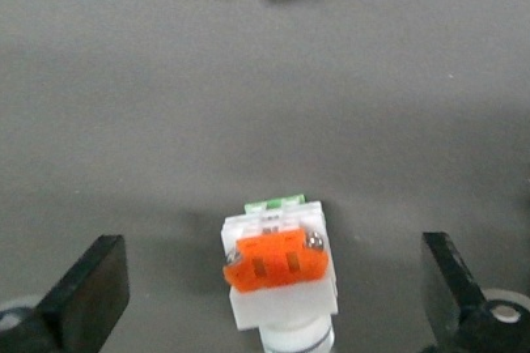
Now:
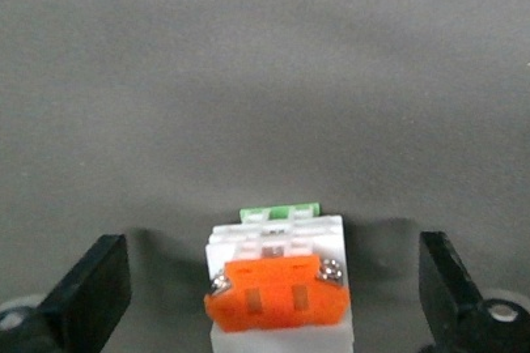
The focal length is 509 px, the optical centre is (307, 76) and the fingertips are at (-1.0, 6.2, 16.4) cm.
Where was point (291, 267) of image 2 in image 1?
[284, 239]
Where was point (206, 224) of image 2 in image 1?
[219, 215]
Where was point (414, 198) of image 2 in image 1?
[375, 184]
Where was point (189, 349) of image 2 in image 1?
[212, 308]
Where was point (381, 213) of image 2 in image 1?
[351, 197]
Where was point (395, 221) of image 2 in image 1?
[362, 202]
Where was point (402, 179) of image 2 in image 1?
[365, 171]
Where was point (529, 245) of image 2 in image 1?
[467, 213]
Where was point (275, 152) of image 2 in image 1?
[268, 159]
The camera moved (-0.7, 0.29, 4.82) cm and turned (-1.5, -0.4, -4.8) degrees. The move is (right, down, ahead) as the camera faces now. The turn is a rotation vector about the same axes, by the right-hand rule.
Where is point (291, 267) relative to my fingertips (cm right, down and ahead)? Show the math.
Match in image 1: (284, 239)
Lens distortion: small
Corrected for the turn = (284, 239) rotated by (1.5, 0.4, 4.8) degrees = (275, 222)
Shift in y = 222 - 267 = -45 px
Pixels from centre = 222 - 76 = 146 px
Depth = (focal length * move down - pixels from centre * move ahead) / shift = (509 * 0.29 - 146 * 4.82) / (-45) = (147.61 - 703.72) / (-45) = -556.11 / (-45) = 12.4 cm
Right of the camera = (x - centre x) * depth / focal length = (291 - 307) * 12.4 / 509 = -0.4 cm
Down from the camera = (y - centre y) * depth / focal length = (267 - 76) * 12.4 / 509 = 4.7 cm
From the fingertips = (right, down, depth) - fingertips = (-0.4, 4.7, 12.4) - (-1.0, 6.2, 16.4) = (0.6, -1.5, -4.0) cm
Would the fingertips close on that exact spot? no
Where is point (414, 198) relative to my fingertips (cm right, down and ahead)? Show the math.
Match in image 1: (375, 184)
Lens distortion: small
Corrected for the turn = (375, 184) rotated by (1.5, 0.4, 4.8) degrees = (370, 176)
Shift in x = 370 - 414 = -44 px
Pixels from centre = 370 - 307 = 63 px
Depth = (focal length * move right - pixels from centre * move ahead) / shift = (509 * (-0.7) - 63 * 4.82) / (-44) = (-356.3 - 303.66) / (-44) = -659.96 / (-44) = 15.0 cm
Right of the camera = (x - centre x) * depth / focal length = (414 - 307) * 15.0 / 509 = 3.2 cm
Down from the camera = (y - centre y) * depth / focal length = (198 - 76) * 15.0 / 509 = 3.6 cm
From the fingertips = (right, down, depth) - fingertips = (3.2, 3.6, 15.0) - (-1.0, 6.2, 16.4) = (4.2, -2.6, -1.4) cm
Would the fingertips close on that exact spot? no
